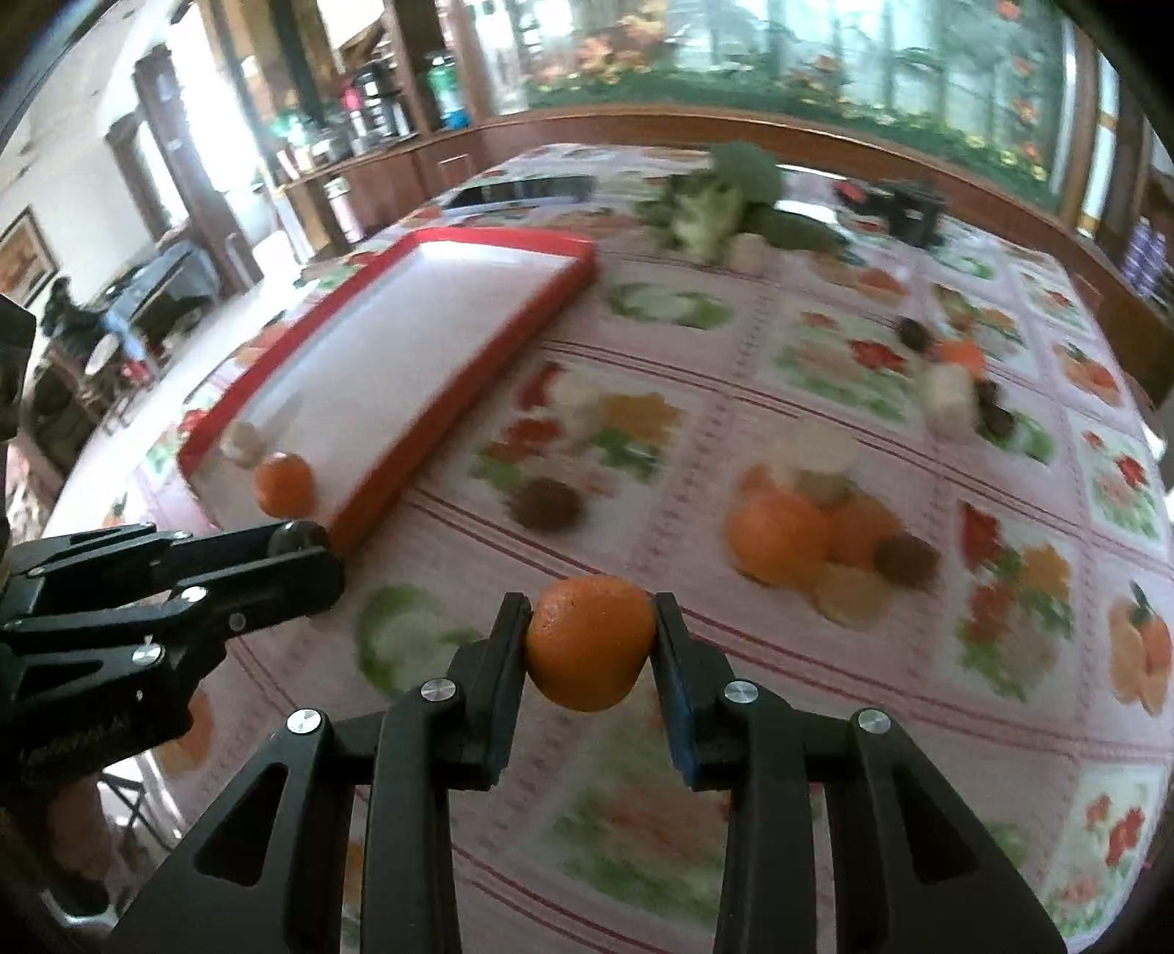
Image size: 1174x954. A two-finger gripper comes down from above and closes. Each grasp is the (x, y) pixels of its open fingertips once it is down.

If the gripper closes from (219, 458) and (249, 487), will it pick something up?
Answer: No

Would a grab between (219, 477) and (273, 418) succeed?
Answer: Yes

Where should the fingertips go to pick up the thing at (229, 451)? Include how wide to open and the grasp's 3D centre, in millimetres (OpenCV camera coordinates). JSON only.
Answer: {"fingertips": [[222, 462], [277, 429]], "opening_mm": 55, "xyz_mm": [-228, -30, 245]}

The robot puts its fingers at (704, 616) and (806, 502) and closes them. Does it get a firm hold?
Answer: No

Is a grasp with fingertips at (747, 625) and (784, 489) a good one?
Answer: No

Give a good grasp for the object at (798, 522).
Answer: [[710, 537], [839, 548]]

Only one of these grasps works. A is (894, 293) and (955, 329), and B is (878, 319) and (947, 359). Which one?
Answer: B

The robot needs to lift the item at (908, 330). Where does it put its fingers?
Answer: [[870, 316], [953, 364]]

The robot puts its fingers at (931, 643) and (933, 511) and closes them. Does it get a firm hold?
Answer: No

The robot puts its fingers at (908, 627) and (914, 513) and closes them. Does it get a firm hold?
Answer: Yes

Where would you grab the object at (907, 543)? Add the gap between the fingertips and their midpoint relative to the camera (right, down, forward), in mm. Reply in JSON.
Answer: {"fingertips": [[900, 606], [912, 531]], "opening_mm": 37, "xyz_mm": [136, 32, 152]}

